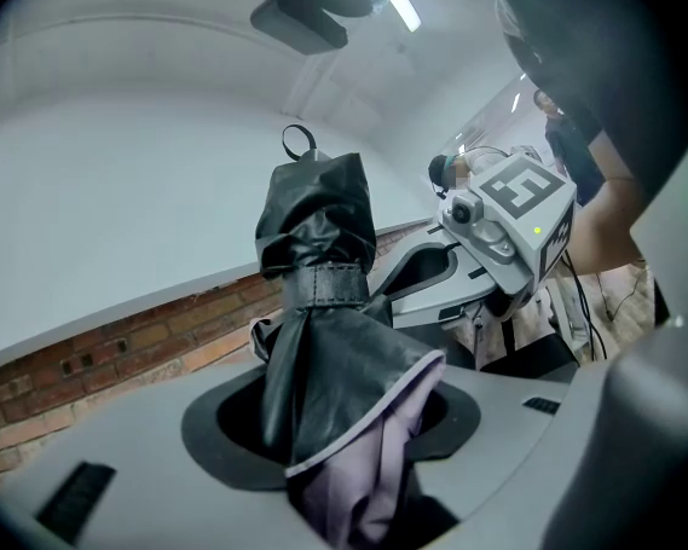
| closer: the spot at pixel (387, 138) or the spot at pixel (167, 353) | the spot at pixel (167, 353) |
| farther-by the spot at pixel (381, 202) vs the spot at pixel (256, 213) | 0.760m |
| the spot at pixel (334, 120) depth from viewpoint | 1.653m |
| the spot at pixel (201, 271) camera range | 0.347m |
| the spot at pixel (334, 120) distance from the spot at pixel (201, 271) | 2.181m |
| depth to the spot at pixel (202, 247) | 0.369m |
